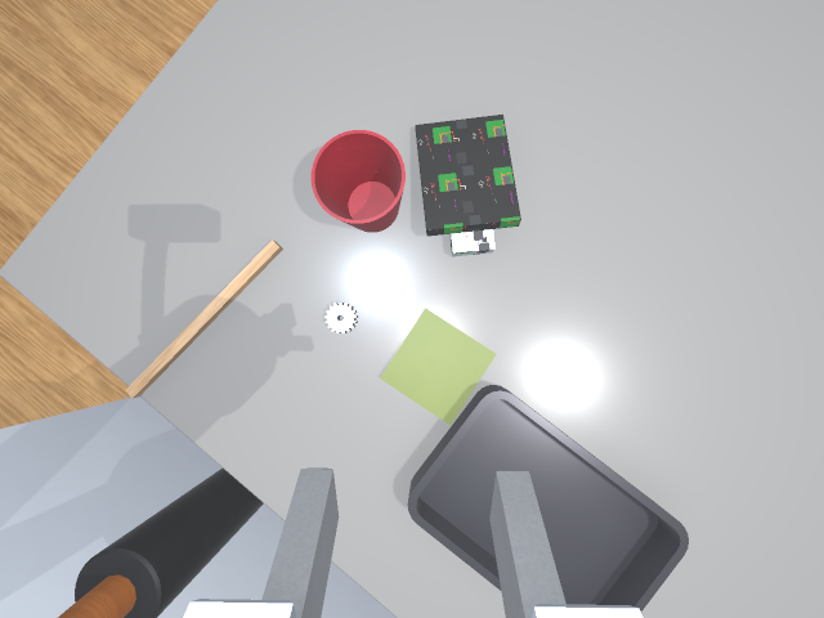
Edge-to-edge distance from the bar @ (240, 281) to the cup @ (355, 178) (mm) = 74
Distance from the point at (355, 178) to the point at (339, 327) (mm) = 151
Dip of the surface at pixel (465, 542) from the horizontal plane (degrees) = 88
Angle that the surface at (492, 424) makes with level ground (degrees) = 0
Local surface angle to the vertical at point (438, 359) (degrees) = 90
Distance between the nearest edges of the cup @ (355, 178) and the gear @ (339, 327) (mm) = 75
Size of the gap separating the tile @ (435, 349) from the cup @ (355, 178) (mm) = 91
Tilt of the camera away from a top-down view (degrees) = 3
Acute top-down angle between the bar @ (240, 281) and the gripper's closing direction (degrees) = 46
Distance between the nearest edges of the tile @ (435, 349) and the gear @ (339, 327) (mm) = 50
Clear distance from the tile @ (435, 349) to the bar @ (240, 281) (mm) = 160
